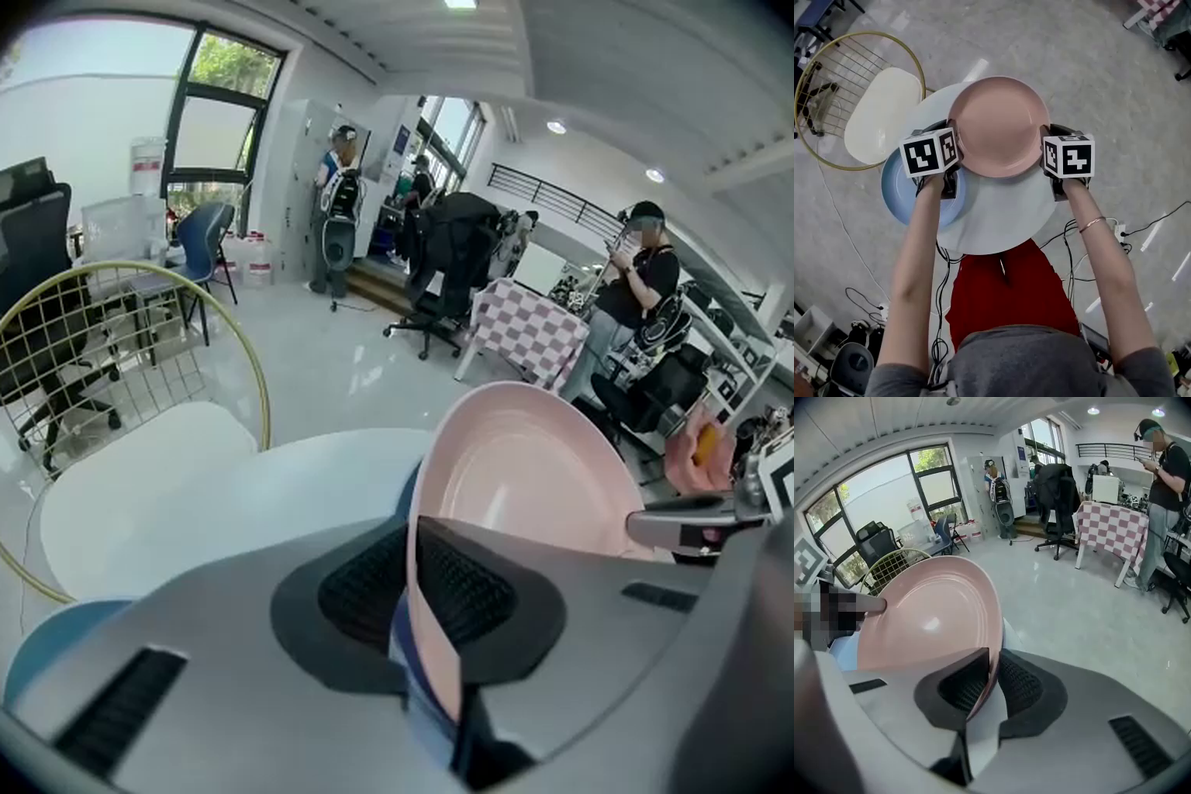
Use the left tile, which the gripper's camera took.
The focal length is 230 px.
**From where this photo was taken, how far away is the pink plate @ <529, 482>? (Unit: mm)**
approx. 157 millimetres

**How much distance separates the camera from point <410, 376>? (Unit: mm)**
approx. 1509 millimetres

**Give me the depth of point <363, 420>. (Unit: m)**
approx. 1.150 metres

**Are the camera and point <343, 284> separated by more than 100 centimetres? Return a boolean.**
true

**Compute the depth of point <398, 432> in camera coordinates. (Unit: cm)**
approx. 22.0 centimetres

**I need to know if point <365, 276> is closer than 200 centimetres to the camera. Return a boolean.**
false

